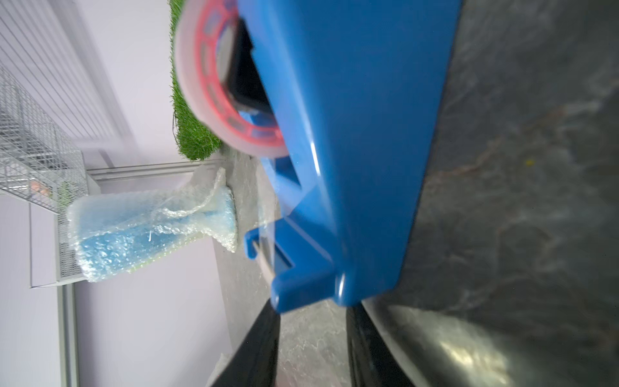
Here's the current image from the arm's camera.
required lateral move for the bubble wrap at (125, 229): left
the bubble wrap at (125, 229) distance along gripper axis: 14.3 cm
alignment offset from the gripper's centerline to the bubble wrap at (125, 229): 21.9 cm left, 6.5 cm down
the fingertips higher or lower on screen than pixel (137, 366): higher
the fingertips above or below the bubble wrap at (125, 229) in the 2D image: below
